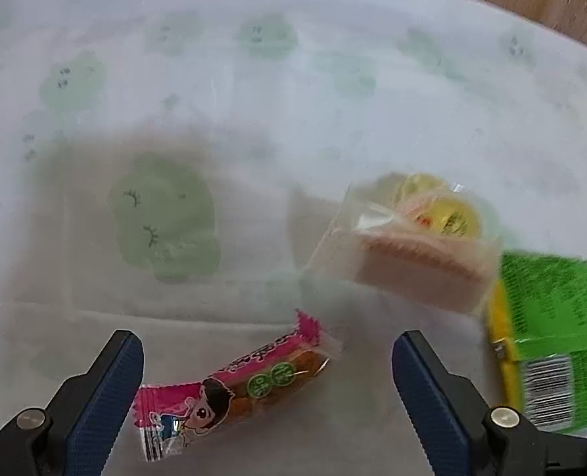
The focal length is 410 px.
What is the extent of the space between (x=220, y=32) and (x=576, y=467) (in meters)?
0.30

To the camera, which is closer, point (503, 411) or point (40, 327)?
point (503, 411)

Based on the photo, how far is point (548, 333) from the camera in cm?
14.5

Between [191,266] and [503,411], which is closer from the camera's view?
[503,411]

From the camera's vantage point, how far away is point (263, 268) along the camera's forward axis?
159 mm

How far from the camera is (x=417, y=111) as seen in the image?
0.23m

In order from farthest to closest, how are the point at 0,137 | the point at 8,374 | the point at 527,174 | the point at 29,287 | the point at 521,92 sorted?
the point at 521,92, the point at 527,174, the point at 0,137, the point at 29,287, the point at 8,374

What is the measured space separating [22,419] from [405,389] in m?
0.09

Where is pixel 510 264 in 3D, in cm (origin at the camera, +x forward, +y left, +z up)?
(16.7, -10.0, -1.3)

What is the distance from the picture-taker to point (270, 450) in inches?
4.76

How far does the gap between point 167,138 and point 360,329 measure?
13.0cm

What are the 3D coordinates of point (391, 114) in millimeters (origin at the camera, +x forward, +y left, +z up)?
(225, -58, 72)

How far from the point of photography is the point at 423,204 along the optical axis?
0.15 m

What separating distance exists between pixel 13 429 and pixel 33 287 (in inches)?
3.72

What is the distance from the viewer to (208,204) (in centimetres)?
17.3

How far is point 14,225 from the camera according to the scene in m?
0.15

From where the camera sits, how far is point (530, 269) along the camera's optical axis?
16.3 cm

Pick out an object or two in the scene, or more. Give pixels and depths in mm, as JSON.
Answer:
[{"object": "yellow jelly cup", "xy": [449, 218], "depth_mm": 145}, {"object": "pink snack bar wrapper", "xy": [235, 390], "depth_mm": 116}, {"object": "green-yellow packet", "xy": [559, 341], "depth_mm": 142}]
